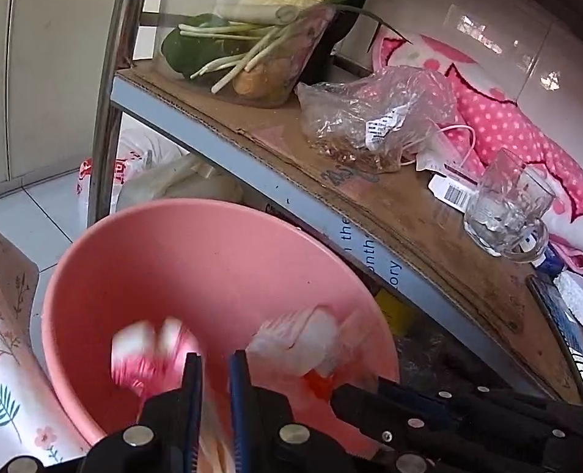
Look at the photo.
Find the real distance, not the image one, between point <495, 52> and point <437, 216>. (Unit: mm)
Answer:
385 mm
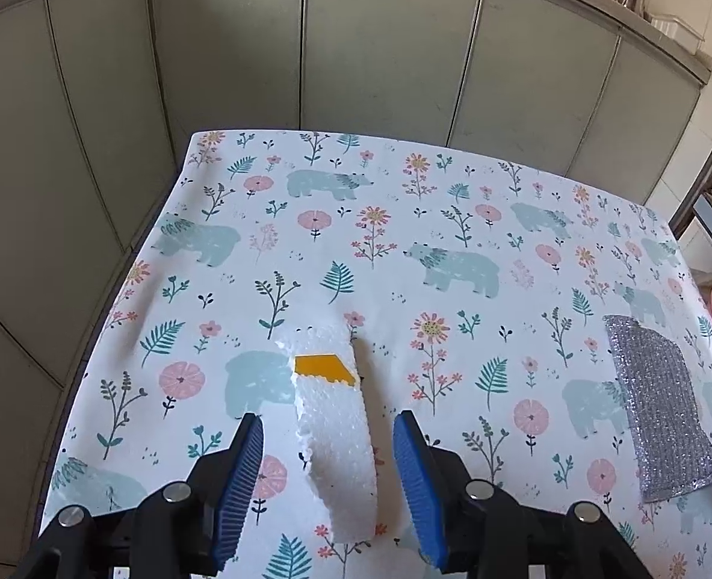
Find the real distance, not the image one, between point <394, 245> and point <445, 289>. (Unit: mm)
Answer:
44 mm
